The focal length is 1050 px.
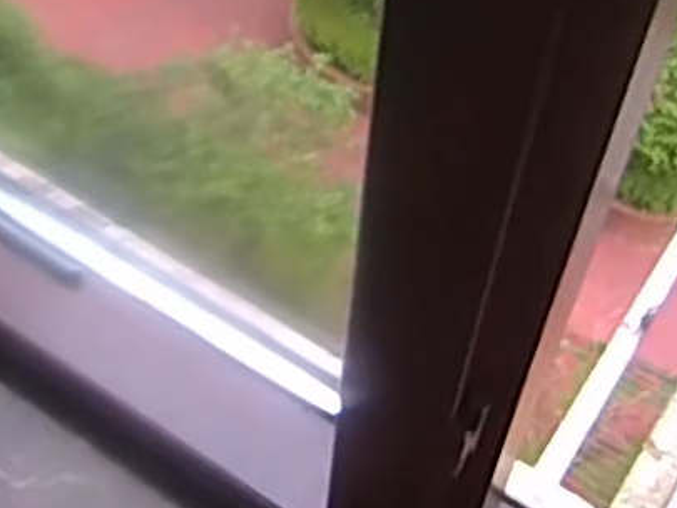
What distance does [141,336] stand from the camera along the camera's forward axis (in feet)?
2.169

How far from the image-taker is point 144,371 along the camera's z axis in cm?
65.2

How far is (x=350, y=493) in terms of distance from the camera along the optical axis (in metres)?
0.540

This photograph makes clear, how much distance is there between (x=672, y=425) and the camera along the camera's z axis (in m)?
1.682

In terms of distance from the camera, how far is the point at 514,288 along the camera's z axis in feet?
1.288

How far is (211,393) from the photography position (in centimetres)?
63.6

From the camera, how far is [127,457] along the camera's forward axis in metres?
0.659

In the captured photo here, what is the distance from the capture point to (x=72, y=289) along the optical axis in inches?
27.19
